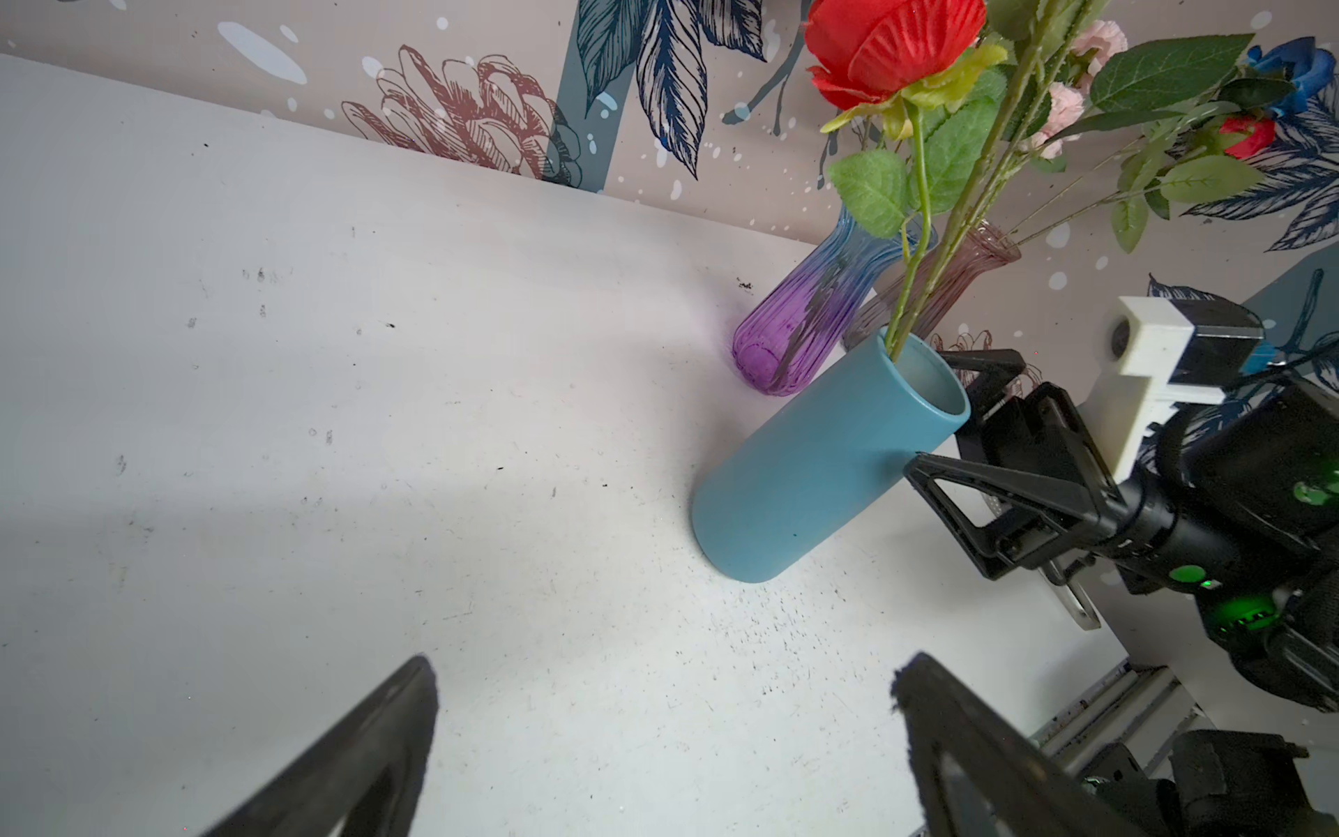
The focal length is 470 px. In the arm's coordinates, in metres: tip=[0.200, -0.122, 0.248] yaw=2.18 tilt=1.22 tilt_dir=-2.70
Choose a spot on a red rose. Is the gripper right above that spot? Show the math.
Red rose: pixel (881, 44)
Spot straight below the gripper: (481, 787)
Error right in the image ≈ 0.075 m
Error up in the image ≈ 0.234 m
Image right, in the arm's axes = (cos(yaw), sin(yaw)) = (cos(2.18), sin(2.18)) = (-0.572, 0.820)
Image up, in the arm's axes = (-sin(yaw), cos(yaw)) = (-0.820, -0.572)
Move = error right · image right + error up · image up = 0.075 · (-0.572, 0.820) + 0.234 · (-0.820, -0.572) = (-0.235, -0.072) m
New position = tip + move = (0.200, -0.122) + (-0.235, -0.072) = (-0.035, -0.194) m
Length of the move = √((-0.235)² + (-0.072)²) = 0.246 m
Lined up (within 0.02 m)? 0.246 ≥ 0.02, so no
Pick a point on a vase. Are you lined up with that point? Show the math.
Vase: pixel (876, 411)
Spot straight below the gripper: (481, 787)
Error right in the image ≈ 0.155 m
Error up in the image ≈ 0.152 m
Image right, in the arm's axes = (cos(yaw), sin(yaw)) = (cos(2.18), sin(2.18)) = (-0.572, 0.820)
Image up, in the arm's axes = (-sin(yaw), cos(yaw)) = (-0.820, -0.572)
Move = error right · image right + error up · image up = 0.155 · (-0.572, 0.820) + 0.152 · (-0.820, -0.572) = (-0.213, 0.040) m
New position = tip + move = (0.200, -0.122) + (-0.213, 0.040) = (-0.013, -0.082) m
Length of the move = √((-0.213)² + 0.040²) = 0.217 m
Lined up (within 0.02 m)? 0.217 ≥ 0.02, so no
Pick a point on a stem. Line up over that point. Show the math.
Stem: pixel (918, 120)
Spot straight below the gripper: (481, 787)
Error right in the image ≈ 0.109 m
Error up in the image ≈ 0.225 m
Image right, in the arm's axes = (cos(yaw), sin(yaw)) = (cos(2.18), sin(2.18)) = (-0.572, 0.820)
Image up, in the arm's axes = (-sin(yaw), cos(yaw)) = (-0.820, -0.572)
Move = error right · image right + error up · image up = 0.109 · (-0.572, 0.820) + 0.225 · (-0.820, -0.572) = (-0.247, -0.039) m
New position = tip + move = (0.200, -0.122) + (-0.247, -0.039) = (-0.047, -0.161) m
Length of the move = √((-0.247)² + (-0.039)²) = 0.250 m
Lined up before the move (within 0.02 m)? 0.250 ≥ 0.02, so no
